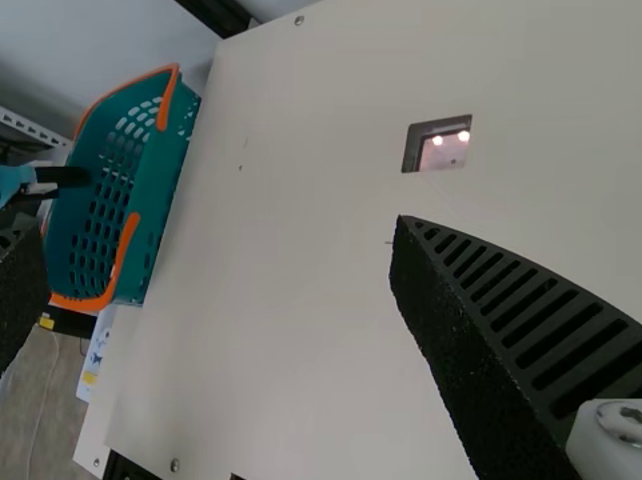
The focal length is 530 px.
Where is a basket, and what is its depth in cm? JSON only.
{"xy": [164, 188], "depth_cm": 74.4}
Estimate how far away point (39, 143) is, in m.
1.412
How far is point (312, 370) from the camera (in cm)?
49.3
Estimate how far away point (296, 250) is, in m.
0.554
